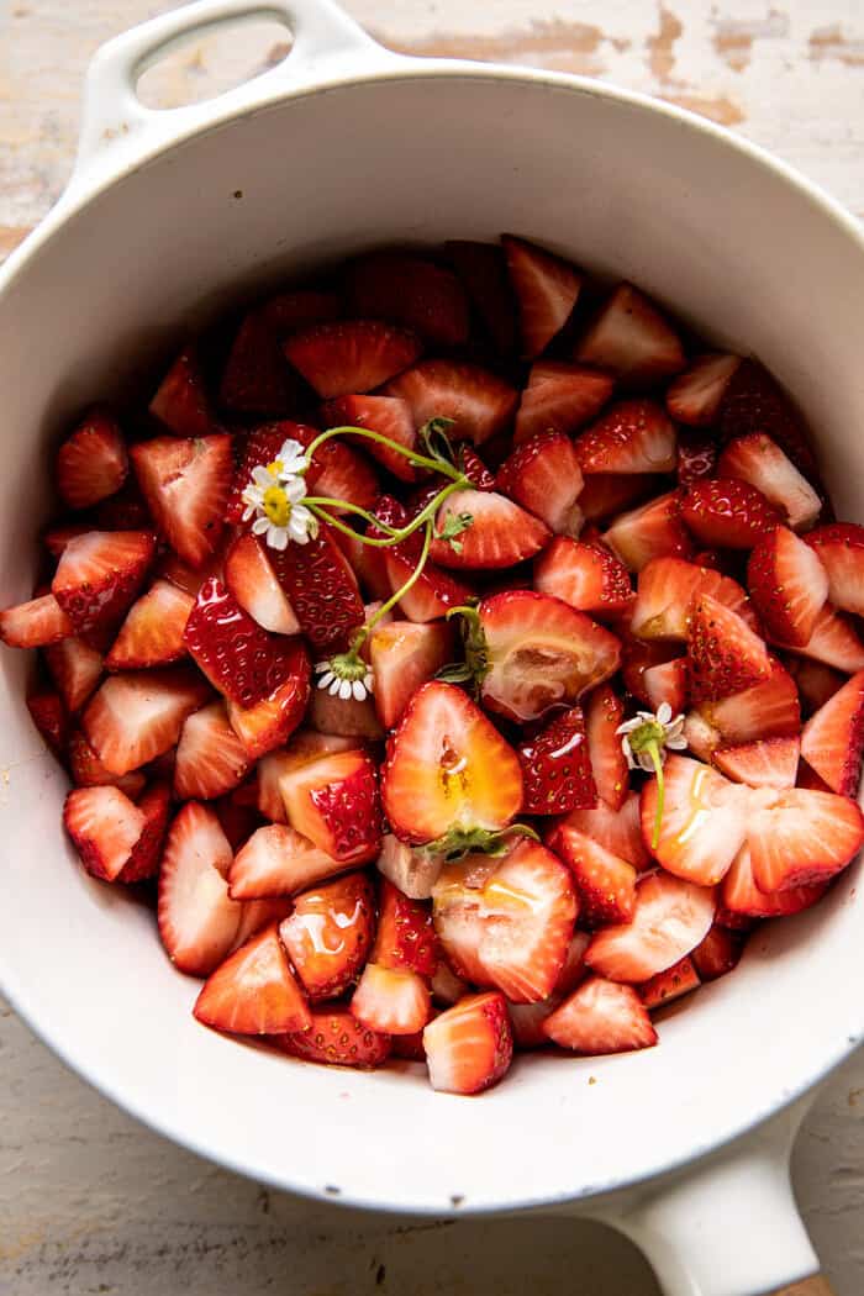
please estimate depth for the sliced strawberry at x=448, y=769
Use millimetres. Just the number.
443
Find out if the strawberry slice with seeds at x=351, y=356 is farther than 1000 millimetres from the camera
No
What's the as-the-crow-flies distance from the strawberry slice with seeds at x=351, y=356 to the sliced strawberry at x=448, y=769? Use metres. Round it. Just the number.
0.10
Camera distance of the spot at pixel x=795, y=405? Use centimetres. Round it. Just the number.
46
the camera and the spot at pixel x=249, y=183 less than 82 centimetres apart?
Yes
